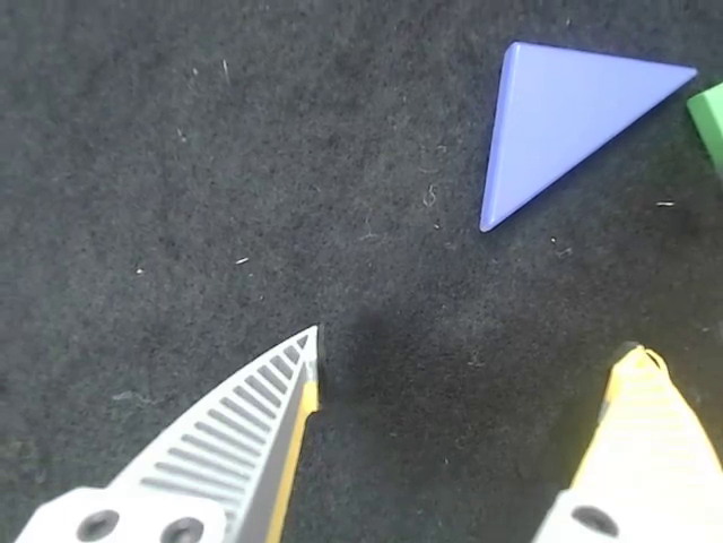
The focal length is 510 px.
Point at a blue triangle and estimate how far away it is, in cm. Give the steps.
Pixel: (566, 101)
Endpoints: (510, 47), (590, 153)
Apparent size = sqrt((590 - 510)**2 + (153 - 47)**2) = 133 px
Real size ~ 3.4 cm
Distance from the camera = focal length * real size / apparent size = 510 * 3.4 / 133 = 13.0 cm
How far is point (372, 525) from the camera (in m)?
0.142
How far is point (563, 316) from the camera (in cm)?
14.0
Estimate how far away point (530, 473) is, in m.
0.141
